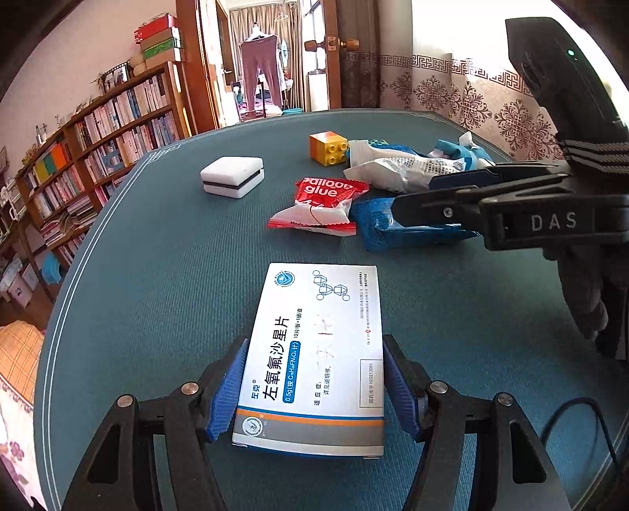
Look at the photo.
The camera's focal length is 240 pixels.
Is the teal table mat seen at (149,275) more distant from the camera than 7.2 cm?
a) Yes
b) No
a) Yes
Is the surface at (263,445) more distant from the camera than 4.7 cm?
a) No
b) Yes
b) Yes
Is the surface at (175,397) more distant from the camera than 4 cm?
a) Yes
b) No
a) Yes
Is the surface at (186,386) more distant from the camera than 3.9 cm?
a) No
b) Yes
b) Yes
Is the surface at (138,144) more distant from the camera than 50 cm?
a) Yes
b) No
a) Yes
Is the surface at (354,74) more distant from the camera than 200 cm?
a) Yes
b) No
b) No
